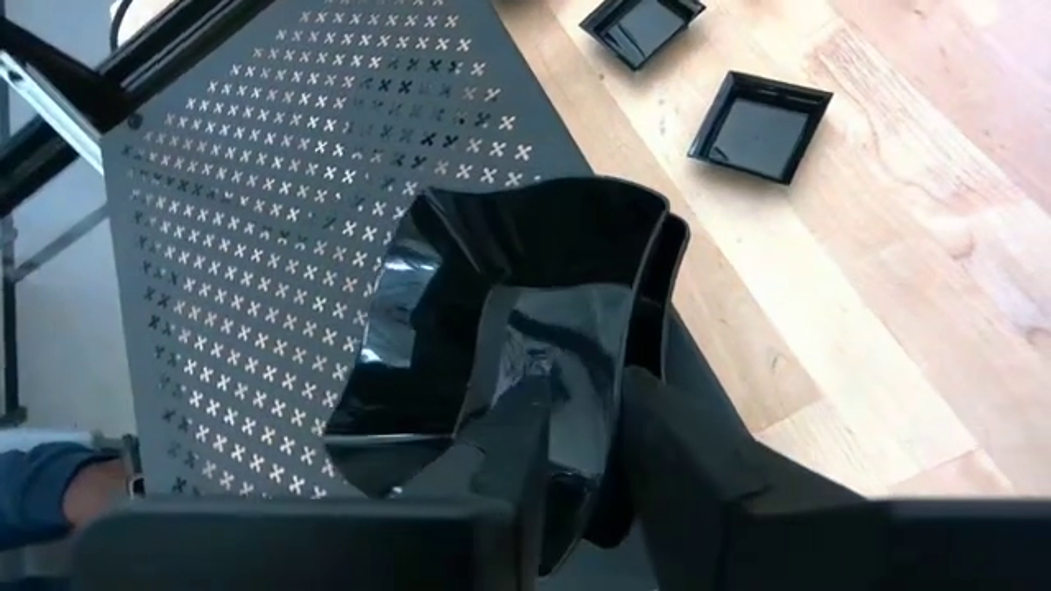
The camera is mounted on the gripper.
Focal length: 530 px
> When the square mini plate at (764, 115) is the comparison point, does the blue sweatshirt at (38, 470) sit farther from the camera or closer to it?
A: farther
B: closer
A: farther
> The square mini plate at (764, 115) is the destination. Which way should the blue sweatshirt at (38, 470) be pushed: left or right?
A: right
B: left
A: right
> To get the blue sweatshirt at (38, 470) to the square mini plate at (764, 115), which way does it have to go in the frame: down or up?
A: up
B: down
A: up
> Based on the photo, is the square mini plate at (764, 115) too wide to grip with fingers that open to 9cm?
A: Yes
B: No
B: No
